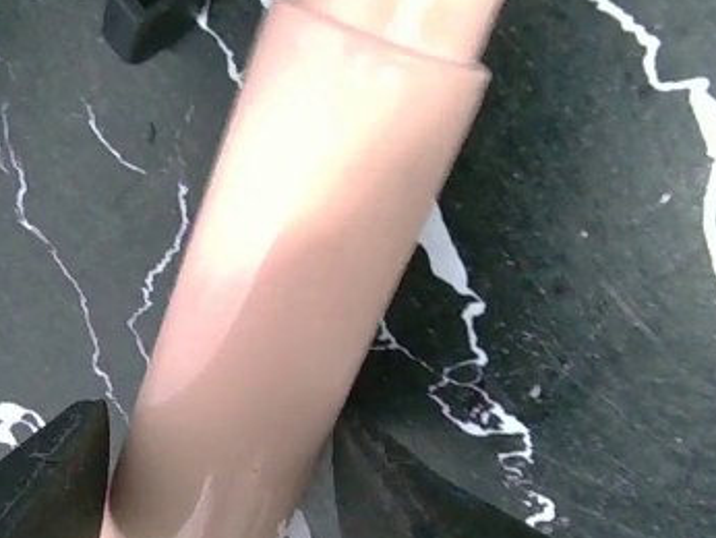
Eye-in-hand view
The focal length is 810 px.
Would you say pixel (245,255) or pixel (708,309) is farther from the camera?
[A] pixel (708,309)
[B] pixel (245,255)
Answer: [A]
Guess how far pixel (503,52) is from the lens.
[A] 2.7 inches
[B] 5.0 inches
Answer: [B]
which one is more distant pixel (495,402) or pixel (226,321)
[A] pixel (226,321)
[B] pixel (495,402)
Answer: [B]
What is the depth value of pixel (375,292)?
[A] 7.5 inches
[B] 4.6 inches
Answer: [B]
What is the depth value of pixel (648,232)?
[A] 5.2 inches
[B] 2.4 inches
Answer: [A]
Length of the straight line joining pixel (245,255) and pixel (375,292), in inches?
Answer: 0.8 inches.
